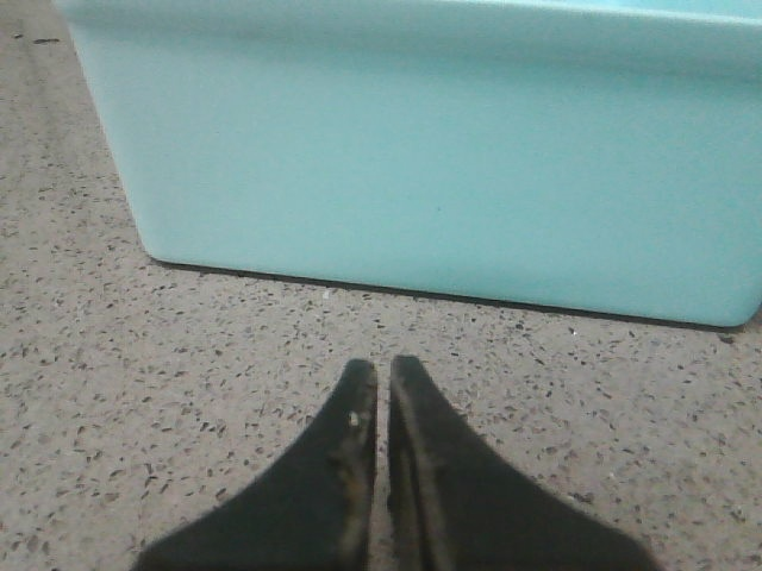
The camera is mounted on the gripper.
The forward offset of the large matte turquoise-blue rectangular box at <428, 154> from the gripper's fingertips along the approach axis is 3 inches.
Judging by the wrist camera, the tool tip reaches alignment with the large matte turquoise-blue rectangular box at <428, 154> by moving up.
